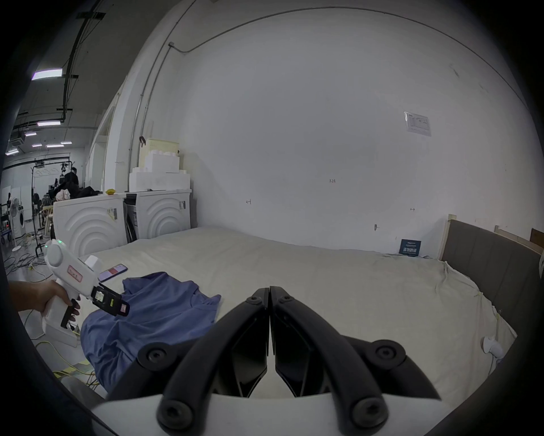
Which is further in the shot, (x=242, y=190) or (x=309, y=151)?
(x=242, y=190)

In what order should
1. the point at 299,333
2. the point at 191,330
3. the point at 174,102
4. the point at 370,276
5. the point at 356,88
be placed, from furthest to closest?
the point at 174,102 → the point at 356,88 → the point at 370,276 → the point at 191,330 → the point at 299,333

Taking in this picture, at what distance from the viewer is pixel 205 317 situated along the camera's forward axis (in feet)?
1.215

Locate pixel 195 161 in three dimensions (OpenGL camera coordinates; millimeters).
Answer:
(-805, 593, -1490)

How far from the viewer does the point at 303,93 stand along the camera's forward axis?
99.7 cm

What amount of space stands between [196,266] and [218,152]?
1.096m

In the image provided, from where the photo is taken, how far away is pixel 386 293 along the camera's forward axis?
0.495 metres

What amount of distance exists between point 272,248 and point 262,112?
1075mm

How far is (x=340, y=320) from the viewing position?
0.395m

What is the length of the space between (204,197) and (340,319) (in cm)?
148.9

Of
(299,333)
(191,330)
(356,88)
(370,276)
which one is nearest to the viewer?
(299,333)

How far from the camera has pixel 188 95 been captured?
4.745 feet

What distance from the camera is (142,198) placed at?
3.067 ft

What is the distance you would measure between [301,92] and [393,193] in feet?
3.329

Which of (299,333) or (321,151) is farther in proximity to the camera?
(321,151)

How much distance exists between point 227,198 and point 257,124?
69.4 cm

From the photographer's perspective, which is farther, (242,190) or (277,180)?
(242,190)

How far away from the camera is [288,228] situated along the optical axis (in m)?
1.208

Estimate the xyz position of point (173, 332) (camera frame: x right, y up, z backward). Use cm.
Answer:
(-25.6, -29.5, -29.5)

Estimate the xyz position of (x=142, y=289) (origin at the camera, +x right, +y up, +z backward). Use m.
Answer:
(-0.464, -0.255, -0.414)

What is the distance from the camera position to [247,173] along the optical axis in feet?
4.195

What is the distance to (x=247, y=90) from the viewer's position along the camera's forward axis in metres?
1.163

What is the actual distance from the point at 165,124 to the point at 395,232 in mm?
2811
